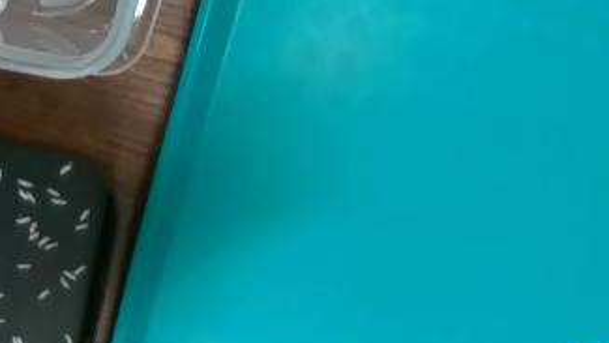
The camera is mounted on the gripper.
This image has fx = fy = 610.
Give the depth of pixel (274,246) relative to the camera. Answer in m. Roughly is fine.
0.30
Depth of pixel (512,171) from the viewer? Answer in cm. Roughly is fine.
32
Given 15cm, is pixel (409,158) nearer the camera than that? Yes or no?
No.
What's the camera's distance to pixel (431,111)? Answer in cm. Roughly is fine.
30
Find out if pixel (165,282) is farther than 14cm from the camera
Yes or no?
Yes.
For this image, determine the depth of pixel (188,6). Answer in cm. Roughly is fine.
27
